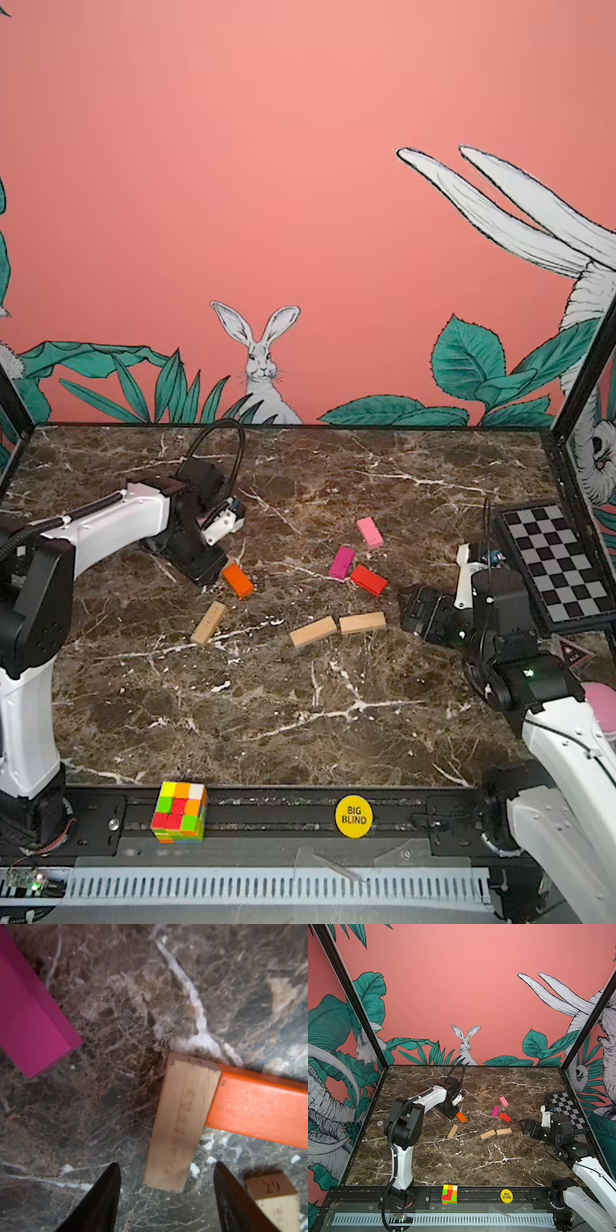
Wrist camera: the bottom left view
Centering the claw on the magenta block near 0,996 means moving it 7.0 cm to the left and 8.2 cm up.
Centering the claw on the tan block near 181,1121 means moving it 0.8 cm to the right and 2.7 cm up.
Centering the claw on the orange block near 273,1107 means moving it 5.2 cm to the right and 3.6 cm up.
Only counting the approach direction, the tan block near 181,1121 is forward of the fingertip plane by 0.7 cm.
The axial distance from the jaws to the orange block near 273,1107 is 0.6 cm.
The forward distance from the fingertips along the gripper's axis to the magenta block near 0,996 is 1.7 cm.
